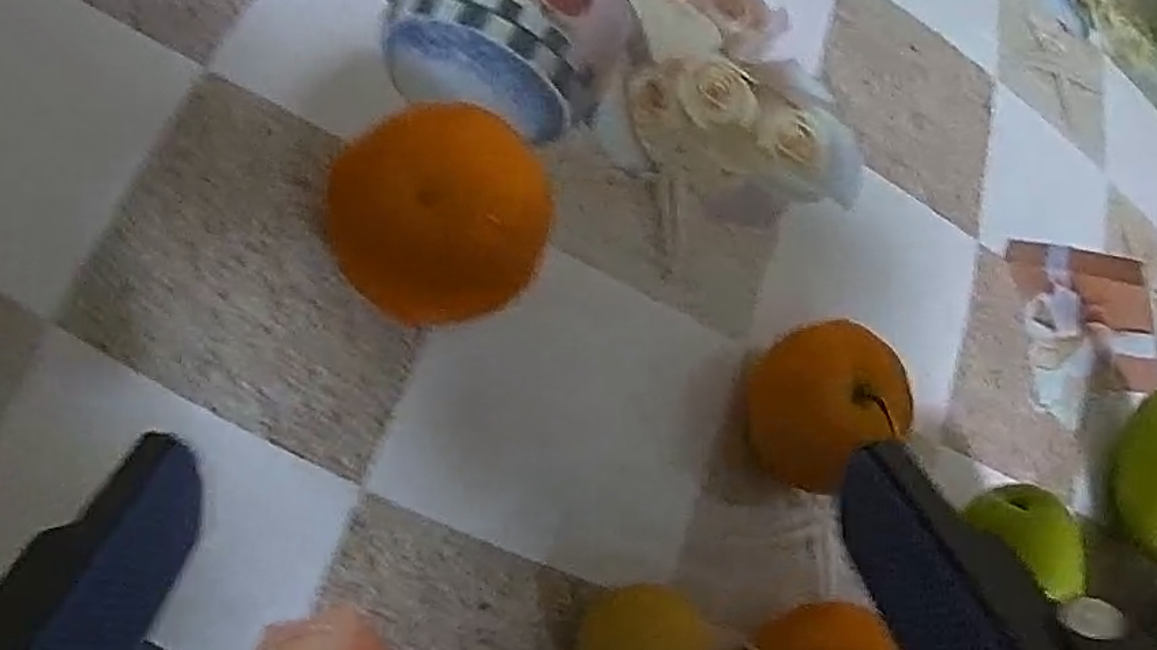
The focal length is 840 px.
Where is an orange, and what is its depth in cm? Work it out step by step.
Pixel: (435, 199)
Opposite edges: (348, 278), (532, 152)
Apparent span = sqrt((532 - 348)^2 + (278 - 152)^2) = 223 px
Real span ≈ 3.8 cm
Distance = focal length * real span / apparent span = 840 * 3.8 / 223 = 14.3 cm
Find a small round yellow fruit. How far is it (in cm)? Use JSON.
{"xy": [648, 649], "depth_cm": 13.4}
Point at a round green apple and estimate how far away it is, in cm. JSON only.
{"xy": [1026, 519], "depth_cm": 15.8}
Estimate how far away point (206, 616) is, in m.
0.130
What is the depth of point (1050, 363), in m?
0.212
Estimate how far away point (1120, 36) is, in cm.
28.6
